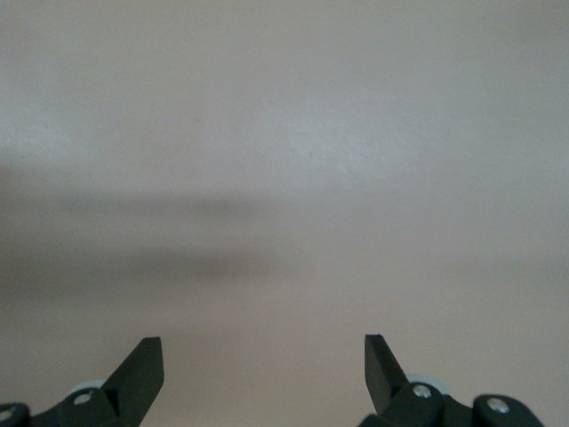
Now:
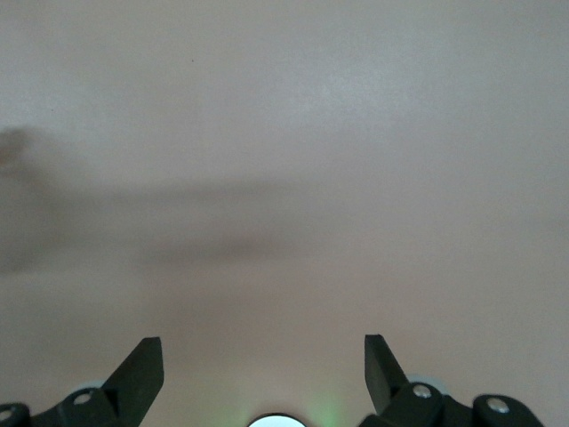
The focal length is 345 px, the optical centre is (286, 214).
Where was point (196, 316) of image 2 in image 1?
[161, 413]
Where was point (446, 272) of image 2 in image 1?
[456, 380]
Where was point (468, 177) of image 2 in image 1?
[487, 278]
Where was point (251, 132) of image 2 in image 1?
[253, 207]
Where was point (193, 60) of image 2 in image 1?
[196, 122]
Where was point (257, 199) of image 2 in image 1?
[251, 283]
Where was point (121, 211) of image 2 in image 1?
[87, 282]
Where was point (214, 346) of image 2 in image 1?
out of view
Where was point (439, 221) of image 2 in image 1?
[453, 324]
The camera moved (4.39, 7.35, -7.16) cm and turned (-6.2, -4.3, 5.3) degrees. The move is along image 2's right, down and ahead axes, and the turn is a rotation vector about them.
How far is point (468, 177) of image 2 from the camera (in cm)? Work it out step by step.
In image 1: (487, 278)
Lens distortion: small
Without the rotation = (487, 278) rotated by (6.2, 4.3, -5.3) degrees = (524, 222)
Disparity in x = 524 - 468 = 56 px
Pixels from centre = 524 - 286 = 238 px
Depth = (focal length × move right - pixels from centre × move ahead) / disparity = (345 × 4.39 - 238 × (-7.16)) / 56 = (1514.55 - (-1704.08)) / 56 = 3218.63 / 56 = 57.5 cm
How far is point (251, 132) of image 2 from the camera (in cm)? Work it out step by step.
In image 1: (253, 207)
Lens distortion: small
Without the rotation = (253, 207) rotated by (6.2, 4.3, -5.3) degrees = (277, 171)
Disparity in y = 171 - 132 = 39 px
Pixels from centre = 171 - 214 = -43 px
Depth = (focal length × move down - pixels from centre × move ahead) / disparity = (345 × 7.35 - (-43) × (-7.16)) / 39 = (2535.75 - 307.88) / 39 = 2227.87 / 39 = 57.1 cm
